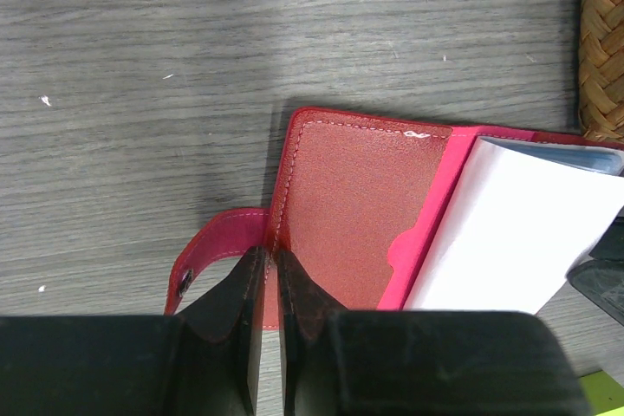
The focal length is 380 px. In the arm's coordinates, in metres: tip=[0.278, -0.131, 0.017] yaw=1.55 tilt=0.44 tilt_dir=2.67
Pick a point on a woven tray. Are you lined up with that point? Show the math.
Woven tray: at (611, 48)
Going straight down, the gripper lands at: (265, 248)
Gap right in the picture ≈ 0.107 m
Gap up in the picture ≈ 0.076 m
Picture right, in the arm's axes = (cos(yaw), sin(yaw)) = (cos(1.55), sin(1.55)) = (0.021, 1.000)
Picture up, in the arm's axes = (-sin(yaw), cos(yaw)) = (-1.000, 0.021)
Move = gap right × picture right + gap up × picture up = 0.107 × (0.021, 1.000) + 0.076 × (-1.000, 0.021) = (-0.074, 0.109) m
Target = tip + move = (0.278, -0.131) + (-0.074, 0.109) = (0.204, -0.022) m
Length of the move = √((-0.074)² + 0.109²) = 0.132 m
Lined up (within 0.02 m)? 0.132 ≥ 0.02, so no
